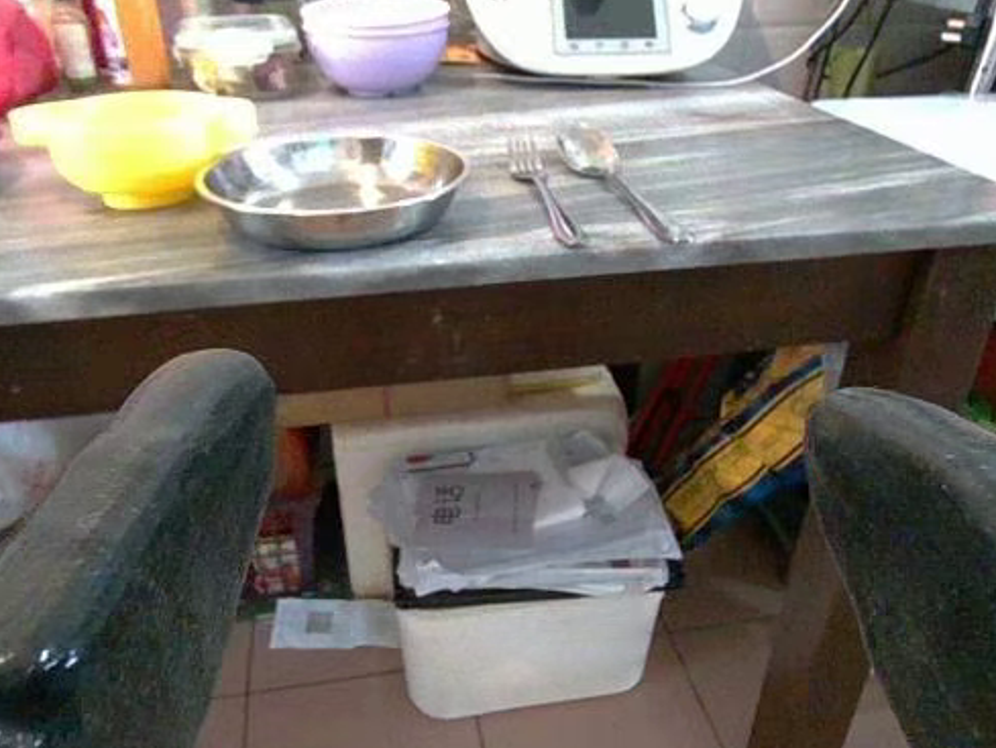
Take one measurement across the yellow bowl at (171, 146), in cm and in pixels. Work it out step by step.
Real size ≈ 11.9 cm
Endpoints: (51, 159), (250, 139)
Size in the image = √((250 - 51)² + (159 - 139)²) = 200 px
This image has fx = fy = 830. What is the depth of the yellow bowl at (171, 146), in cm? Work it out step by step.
Distance from the camera = focal length × real size / size in the image = 830 × 11.9 / 200 = 49.4 cm
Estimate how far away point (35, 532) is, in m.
0.064
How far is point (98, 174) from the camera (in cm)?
49.9
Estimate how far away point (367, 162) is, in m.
0.548
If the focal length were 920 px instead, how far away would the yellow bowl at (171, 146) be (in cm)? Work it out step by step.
Distance from the camera = focal length × real size / size in the image = 920 × 11.9 / 200 = 54.7 cm
